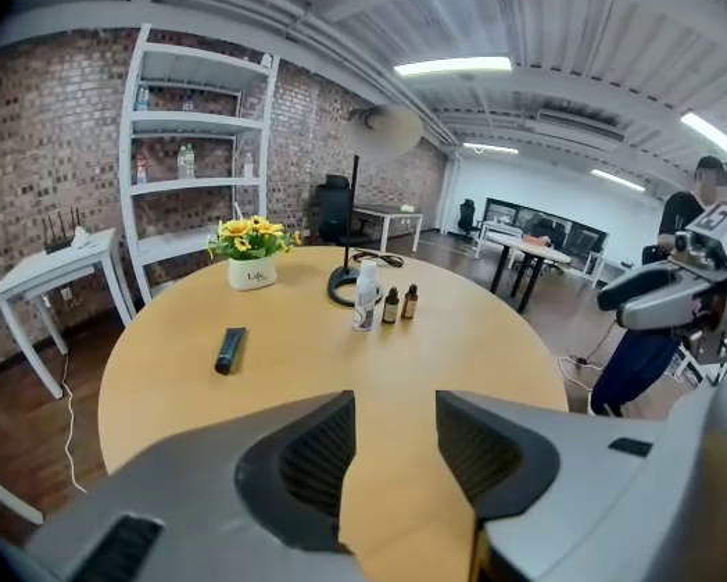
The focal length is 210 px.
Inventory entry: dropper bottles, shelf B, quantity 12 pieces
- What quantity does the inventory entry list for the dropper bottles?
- The entry lists 12 pieces.
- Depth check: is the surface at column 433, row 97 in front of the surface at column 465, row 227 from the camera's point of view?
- Yes.
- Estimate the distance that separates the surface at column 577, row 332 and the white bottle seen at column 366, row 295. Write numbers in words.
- Two hundred ninety-four centimetres.
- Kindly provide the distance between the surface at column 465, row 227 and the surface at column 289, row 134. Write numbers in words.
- Four hundred eighty-three centimetres.
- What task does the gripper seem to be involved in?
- Possibly picking up tabletop items
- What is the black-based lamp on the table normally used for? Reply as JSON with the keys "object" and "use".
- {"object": "lamp", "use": "giving light"}
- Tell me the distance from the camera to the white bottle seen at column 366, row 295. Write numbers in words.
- Thirty-nine centimetres.
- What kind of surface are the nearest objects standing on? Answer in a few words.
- A round, light wooden-looking table
